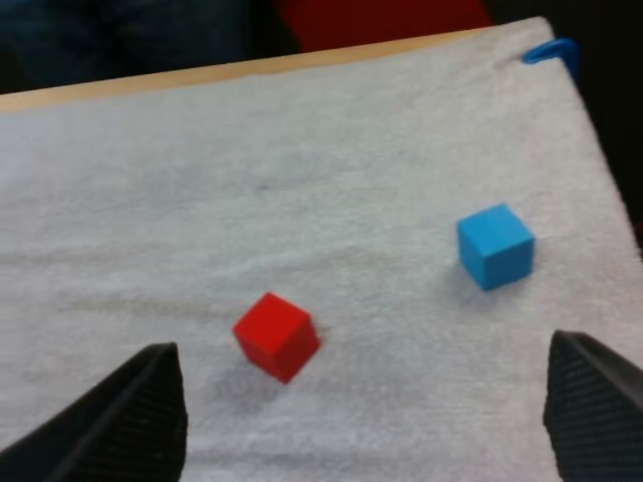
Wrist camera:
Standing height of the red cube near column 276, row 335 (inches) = 1.4
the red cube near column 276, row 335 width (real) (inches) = 2.0
